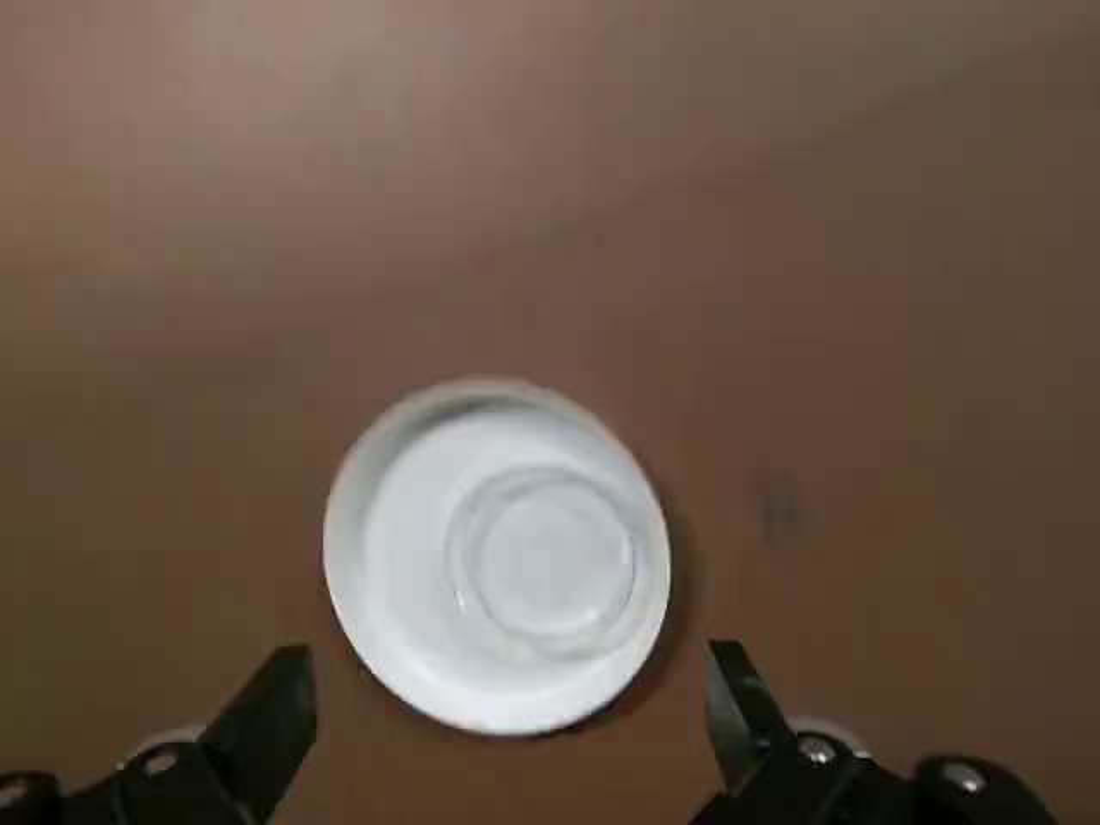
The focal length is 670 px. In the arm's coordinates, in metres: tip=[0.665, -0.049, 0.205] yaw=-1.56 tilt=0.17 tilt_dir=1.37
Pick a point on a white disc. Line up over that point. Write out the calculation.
White disc: at (387, 568)
Spot straight below the gripper: (600, 489)
Offset right in the image ≈ -0.121 m
Offset up in the image ≈ -0.049 m
Image right, in the arm's axes = (cos(yaw), sin(yaw)) = (cos(-1.56), sin(-1.56)) = (0.011, -1.000)
Image up, in the arm's axes = (-sin(yaw), cos(yaw)) = (1.000, 0.011)
Move = offset right * image right + offset up * image up = -0.121 * (0.011, -1.000) + (-0.049) * (1.000, 0.011) = (-0.050, 0.120) m
Goal = tip + move = (0.665, -0.049) + (-0.050, 0.120) = (0.615, 0.071) m
Distance to move = sqrt((-0.050)^2 + 0.120^2) = 0.130 m
Lined up to begin with (within 0.02 m)? 0.130 >= 0.02, so no
